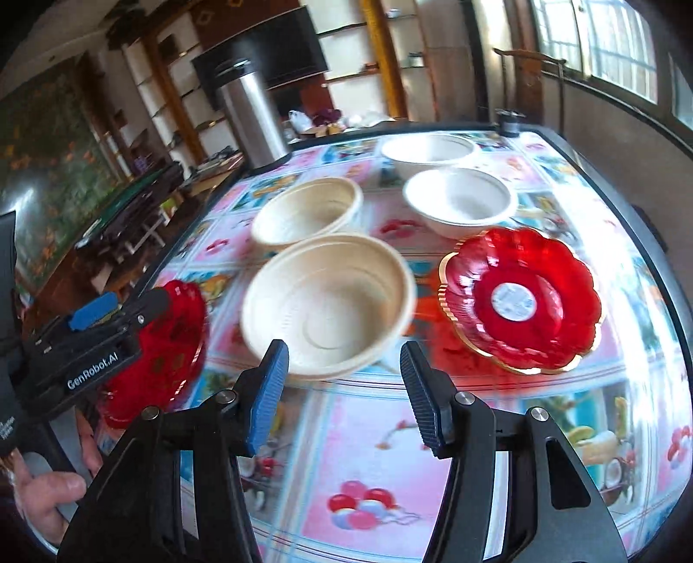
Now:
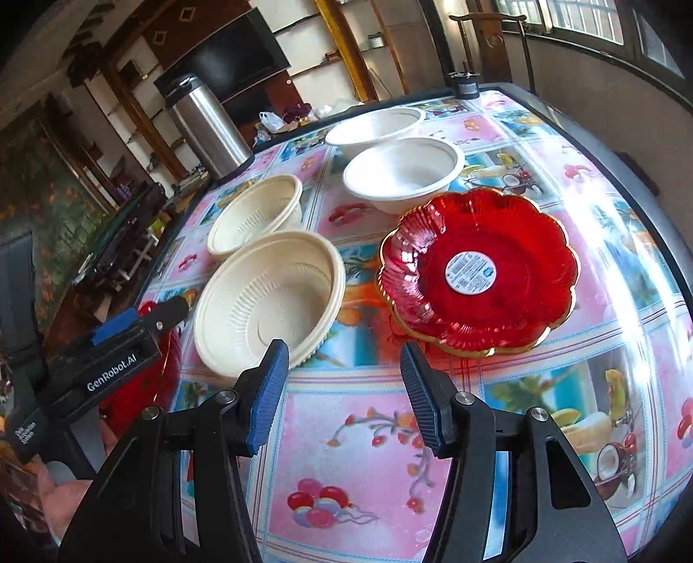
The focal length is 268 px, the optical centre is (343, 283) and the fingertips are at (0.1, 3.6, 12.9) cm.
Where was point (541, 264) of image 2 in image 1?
[572, 302]
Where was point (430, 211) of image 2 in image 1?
[485, 242]
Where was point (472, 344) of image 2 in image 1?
[513, 364]
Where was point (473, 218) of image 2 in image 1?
[519, 254]
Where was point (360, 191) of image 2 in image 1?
[421, 210]
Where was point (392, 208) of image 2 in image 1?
[447, 232]
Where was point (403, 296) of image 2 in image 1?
[462, 315]
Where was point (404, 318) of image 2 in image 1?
[463, 335]
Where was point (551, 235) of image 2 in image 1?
[582, 279]
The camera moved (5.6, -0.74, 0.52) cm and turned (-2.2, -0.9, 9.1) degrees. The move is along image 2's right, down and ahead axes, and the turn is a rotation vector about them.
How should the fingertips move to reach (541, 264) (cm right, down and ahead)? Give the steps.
In image 1: (572, 302)
Lens distortion: too large to triangulate
Depth ≈ 17.5 cm
Right of the camera ≈ 16.2 cm
Down from the camera ≈ -1.6 cm
Offset = (right, down, depth) - fingertips = (16.2, -1.6, 17.5) - (0.1, 3.6, 12.9) = (16.1, -5.2, 4.6) cm
If I closed now, would that point be between the fingertips? no
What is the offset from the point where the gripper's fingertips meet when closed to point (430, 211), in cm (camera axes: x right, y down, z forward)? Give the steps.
In image 1: (485, 242)
Lens distortion: too large to triangulate
Depth ≈ 22.9 cm
Right of the camera ≈ 7.9 cm
Down from the camera ≈ -6.5 cm
Offset = (right, down, depth) - fingertips = (7.9, -6.5, 22.9) - (0.1, 3.6, 12.9) = (7.8, -10.1, 10.0) cm
If I closed now, would that point be between the fingertips? no
